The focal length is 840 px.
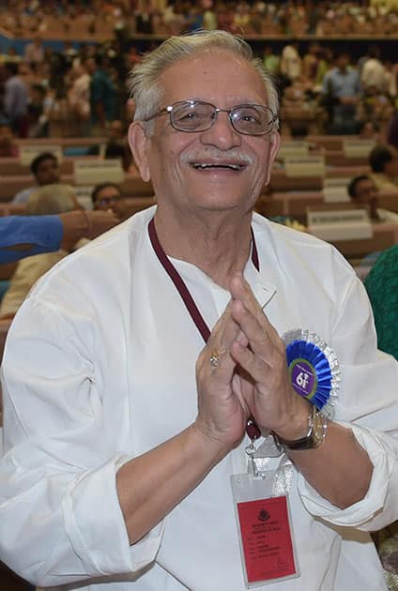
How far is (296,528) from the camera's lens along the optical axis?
1.31 m

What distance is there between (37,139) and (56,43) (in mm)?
6715

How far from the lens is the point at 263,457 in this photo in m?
1.31

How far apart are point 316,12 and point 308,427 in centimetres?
1698

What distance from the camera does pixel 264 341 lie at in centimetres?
106

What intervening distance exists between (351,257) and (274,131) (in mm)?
2627

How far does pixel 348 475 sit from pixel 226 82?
625mm

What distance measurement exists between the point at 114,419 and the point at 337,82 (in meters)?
11.2

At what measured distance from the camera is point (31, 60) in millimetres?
13641

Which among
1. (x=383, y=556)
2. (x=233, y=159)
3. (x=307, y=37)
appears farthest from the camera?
(x=307, y=37)

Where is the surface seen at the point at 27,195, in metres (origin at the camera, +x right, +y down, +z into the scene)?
(-1.11, -0.65, 5.45)

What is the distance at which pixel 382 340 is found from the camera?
174 cm

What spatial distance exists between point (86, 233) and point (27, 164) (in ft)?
15.8

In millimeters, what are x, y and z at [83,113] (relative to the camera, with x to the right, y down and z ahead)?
(-1546, -2423, 11203)

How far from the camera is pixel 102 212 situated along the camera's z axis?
2.11 m

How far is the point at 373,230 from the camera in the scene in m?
3.99

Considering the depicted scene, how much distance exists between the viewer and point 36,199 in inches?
140

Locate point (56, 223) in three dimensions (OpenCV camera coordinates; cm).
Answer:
(-34, -17, 203)

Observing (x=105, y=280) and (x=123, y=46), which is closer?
(x=105, y=280)

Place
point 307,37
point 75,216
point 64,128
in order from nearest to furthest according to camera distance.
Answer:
point 75,216 < point 64,128 < point 307,37

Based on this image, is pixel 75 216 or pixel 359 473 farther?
pixel 75 216

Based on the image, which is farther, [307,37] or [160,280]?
[307,37]

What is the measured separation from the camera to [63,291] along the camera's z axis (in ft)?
4.18
